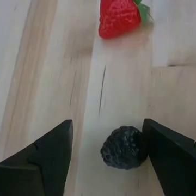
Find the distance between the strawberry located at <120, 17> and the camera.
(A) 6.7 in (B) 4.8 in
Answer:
(B)
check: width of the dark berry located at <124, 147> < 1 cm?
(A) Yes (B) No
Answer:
(B)
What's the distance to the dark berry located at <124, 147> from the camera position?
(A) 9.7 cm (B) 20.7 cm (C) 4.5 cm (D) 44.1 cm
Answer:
(A)
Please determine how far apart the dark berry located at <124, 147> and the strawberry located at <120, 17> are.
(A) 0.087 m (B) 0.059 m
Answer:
(A)
